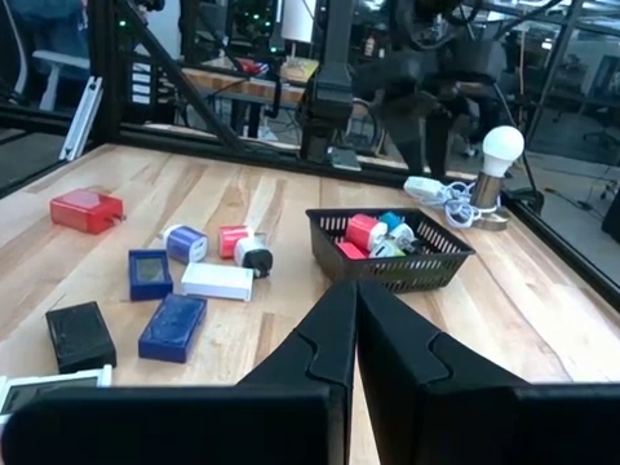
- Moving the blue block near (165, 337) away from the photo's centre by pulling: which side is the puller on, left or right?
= left
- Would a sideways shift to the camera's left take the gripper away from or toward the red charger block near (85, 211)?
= toward
